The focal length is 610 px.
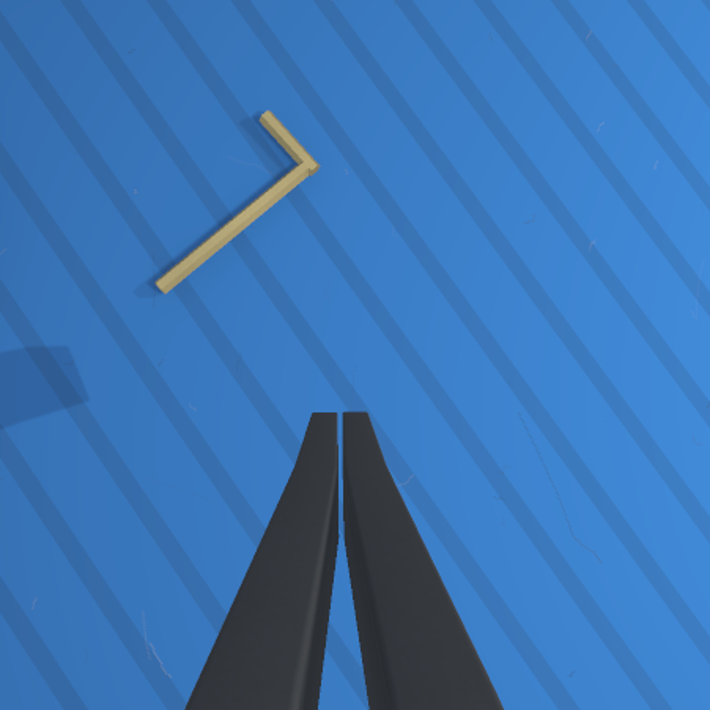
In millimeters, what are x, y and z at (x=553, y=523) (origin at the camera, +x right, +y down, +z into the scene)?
(69, 58, 213)

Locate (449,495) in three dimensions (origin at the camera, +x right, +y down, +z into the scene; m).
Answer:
(0.033, 0.048, 0.211)

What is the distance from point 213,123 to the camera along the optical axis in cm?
21.8

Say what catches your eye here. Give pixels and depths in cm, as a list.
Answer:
- hex key (249,211): 21.1 cm

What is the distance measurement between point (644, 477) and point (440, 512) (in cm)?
7.5

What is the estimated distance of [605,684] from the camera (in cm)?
20.9

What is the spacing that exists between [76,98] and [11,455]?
12.6 cm

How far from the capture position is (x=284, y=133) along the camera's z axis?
215 mm

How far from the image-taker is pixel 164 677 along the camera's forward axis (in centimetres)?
19.7

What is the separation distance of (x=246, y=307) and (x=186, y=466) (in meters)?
0.06

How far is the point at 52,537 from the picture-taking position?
7.83 inches

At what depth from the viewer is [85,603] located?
0.20 meters

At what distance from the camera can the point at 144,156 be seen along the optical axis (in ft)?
0.70

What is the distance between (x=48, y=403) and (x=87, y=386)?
1.4 cm

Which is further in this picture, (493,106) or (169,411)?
(493,106)

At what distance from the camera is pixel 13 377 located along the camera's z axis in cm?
20.3
